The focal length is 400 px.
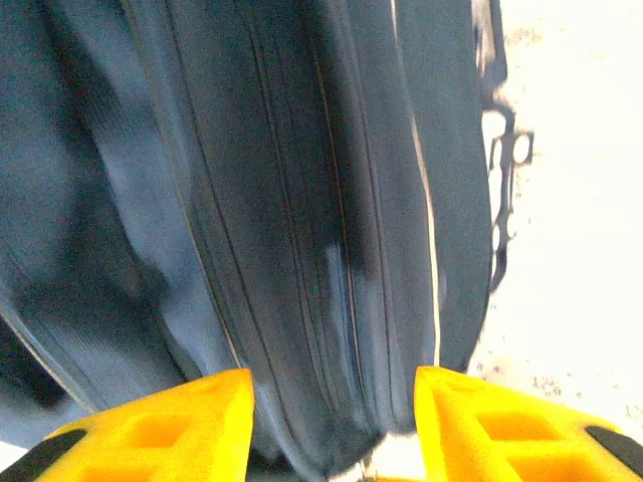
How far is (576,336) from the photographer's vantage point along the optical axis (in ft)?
2.140

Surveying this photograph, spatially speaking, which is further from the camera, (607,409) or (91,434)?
(607,409)

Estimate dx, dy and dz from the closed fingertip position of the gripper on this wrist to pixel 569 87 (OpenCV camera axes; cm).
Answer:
(35.7, -26.2, 48.3)

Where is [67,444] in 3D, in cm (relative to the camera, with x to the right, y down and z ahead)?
(-4.0, 3.1, 6.0)

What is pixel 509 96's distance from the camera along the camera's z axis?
0.636 metres

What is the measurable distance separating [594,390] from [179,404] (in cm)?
73.5

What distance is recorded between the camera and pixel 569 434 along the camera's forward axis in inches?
2.38

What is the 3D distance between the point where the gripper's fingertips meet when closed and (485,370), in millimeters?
717

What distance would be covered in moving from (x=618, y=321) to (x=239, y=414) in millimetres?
737

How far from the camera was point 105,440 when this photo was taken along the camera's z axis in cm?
6.1

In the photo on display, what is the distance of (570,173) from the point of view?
2.432 ft

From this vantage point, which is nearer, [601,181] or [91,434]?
[91,434]

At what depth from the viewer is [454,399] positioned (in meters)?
0.072

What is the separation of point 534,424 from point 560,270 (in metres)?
0.739

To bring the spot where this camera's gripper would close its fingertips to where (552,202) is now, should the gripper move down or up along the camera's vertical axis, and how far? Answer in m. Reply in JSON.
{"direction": "up", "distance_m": 0.110}

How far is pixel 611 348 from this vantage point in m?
0.620

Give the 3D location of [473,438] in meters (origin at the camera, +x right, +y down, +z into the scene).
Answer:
(0.023, 0.030, 0.061)

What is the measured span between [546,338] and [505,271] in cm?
14.0

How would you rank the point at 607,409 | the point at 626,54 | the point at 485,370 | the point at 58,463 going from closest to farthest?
1. the point at 58,463
2. the point at 626,54
3. the point at 607,409
4. the point at 485,370

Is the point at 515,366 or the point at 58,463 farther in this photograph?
the point at 515,366

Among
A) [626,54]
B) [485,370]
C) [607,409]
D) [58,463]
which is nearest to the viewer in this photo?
[58,463]

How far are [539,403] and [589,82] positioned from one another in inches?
25.29

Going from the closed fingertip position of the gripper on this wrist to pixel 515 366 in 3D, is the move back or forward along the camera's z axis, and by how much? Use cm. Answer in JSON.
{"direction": "forward", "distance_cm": 59.8}

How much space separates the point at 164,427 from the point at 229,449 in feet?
0.042

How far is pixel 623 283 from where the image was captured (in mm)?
637

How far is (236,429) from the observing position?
7.9 cm

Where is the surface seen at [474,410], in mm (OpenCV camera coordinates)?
(26, 30, 69)
